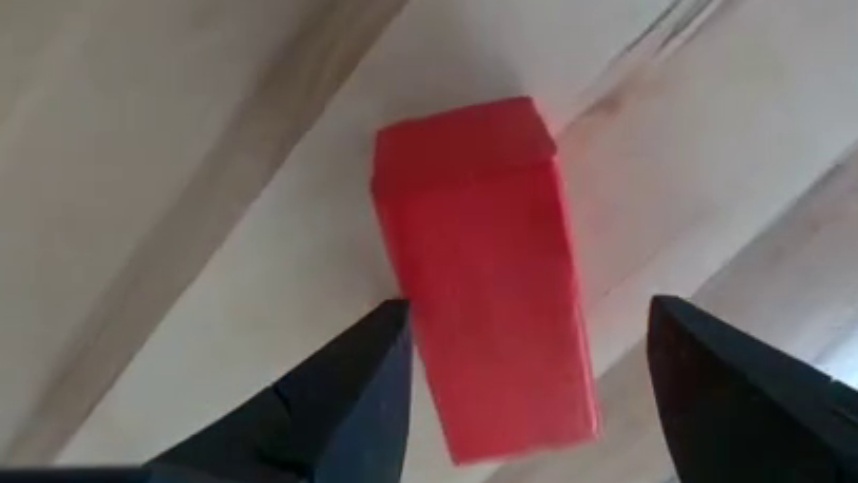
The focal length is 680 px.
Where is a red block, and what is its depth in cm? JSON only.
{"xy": [466, 186], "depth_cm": 10.3}
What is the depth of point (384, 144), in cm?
12.2
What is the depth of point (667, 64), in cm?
12.9
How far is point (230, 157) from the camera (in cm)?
13.1
